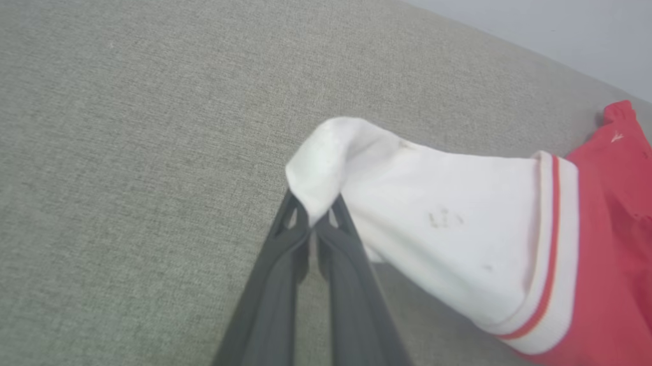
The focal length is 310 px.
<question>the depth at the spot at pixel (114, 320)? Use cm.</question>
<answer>approximately 13.1cm</answer>
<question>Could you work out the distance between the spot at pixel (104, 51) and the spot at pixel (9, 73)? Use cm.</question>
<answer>approximately 5.3cm</answer>
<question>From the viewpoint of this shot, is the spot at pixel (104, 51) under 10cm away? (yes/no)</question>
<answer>no</answer>
